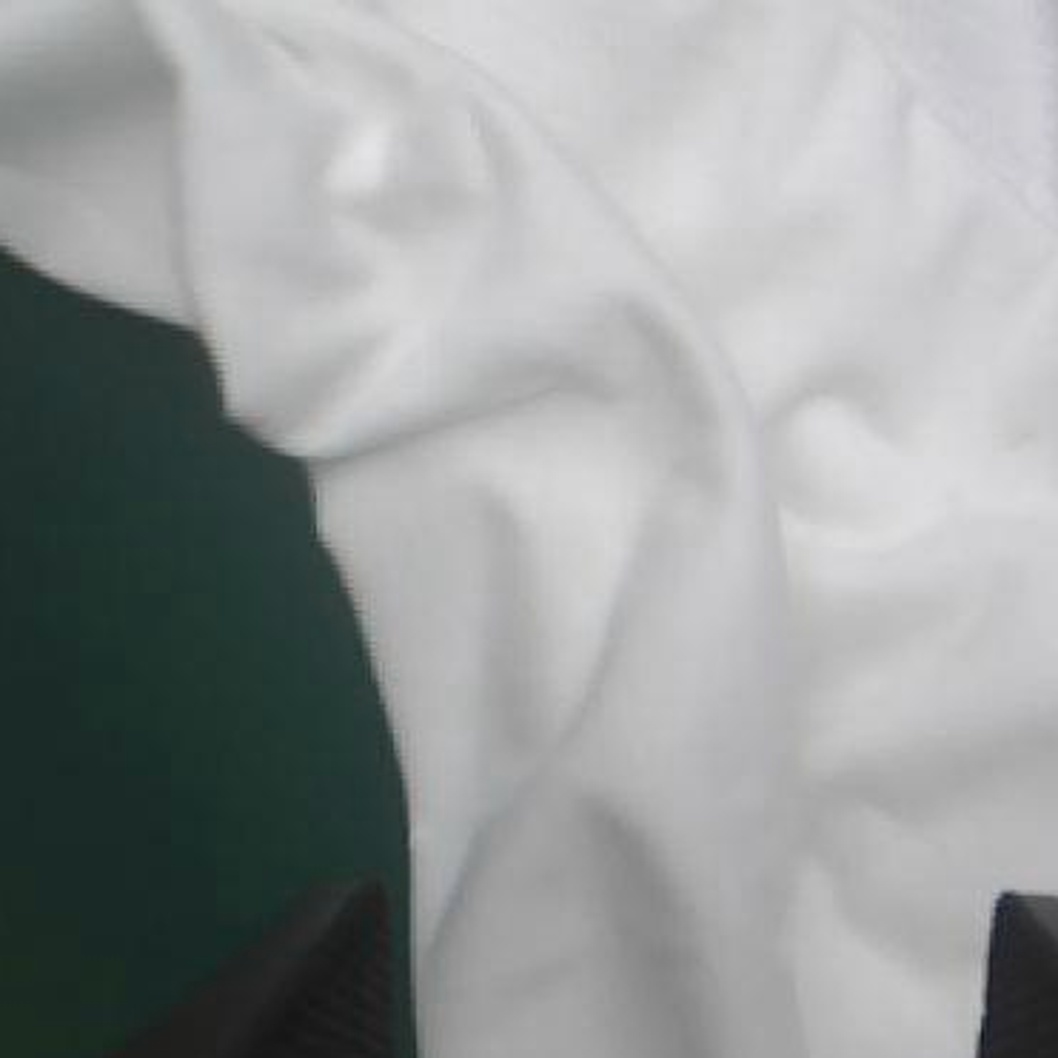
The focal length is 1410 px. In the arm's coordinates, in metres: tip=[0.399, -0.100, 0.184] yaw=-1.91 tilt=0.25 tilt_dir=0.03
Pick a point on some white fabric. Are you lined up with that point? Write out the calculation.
White fabric: at (916, 457)
Spot straight below the gripper: (735, 724)
Gap right in the picture ≈ 0.029 m
Gap up in the picture ≈ 0.044 m
Picture right, in the arm's axes = (cos(yaw), sin(yaw)) = (cos(-1.91), sin(-1.91)) = (-0.333, -0.943)
Picture up, in the arm's axes = (-sin(yaw), cos(yaw)) = (0.943, -0.333)
Move = gap right × picture right + gap up × picture up = 0.029 × (-0.333, -0.943) + 0.044 × (0.943, -0.333) = (0.032, -0.042) m
New position = tip + move = (0.399, -0.100) + (0.032, -0.042) = (0.431, -0.142) m
Distance to move = √(0.032² + (-0.042)²) = 0.053 m
Lined up (within 0.02 m)? 0.053 ≥ 0.02, so no
